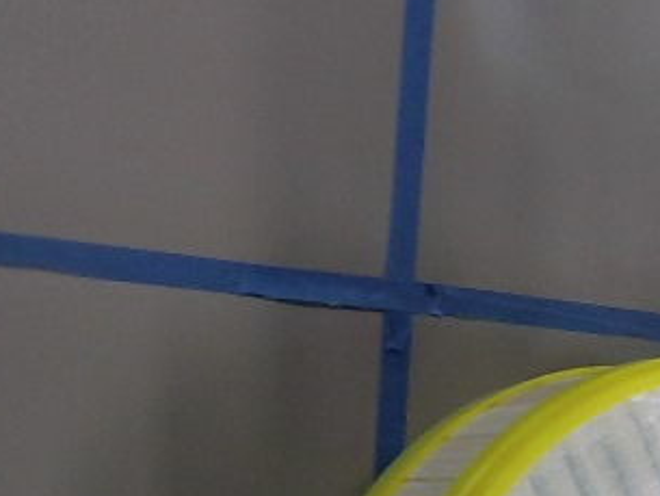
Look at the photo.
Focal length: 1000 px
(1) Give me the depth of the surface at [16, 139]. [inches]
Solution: Around 11.0in.
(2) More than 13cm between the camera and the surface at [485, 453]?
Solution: Yes.
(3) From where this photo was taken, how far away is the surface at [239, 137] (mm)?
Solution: Around 301mm.
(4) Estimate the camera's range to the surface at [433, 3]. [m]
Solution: Around 0.334m.
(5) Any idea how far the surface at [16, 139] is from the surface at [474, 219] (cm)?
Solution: Around 14.1cm.
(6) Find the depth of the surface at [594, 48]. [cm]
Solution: Around 35.3cm.
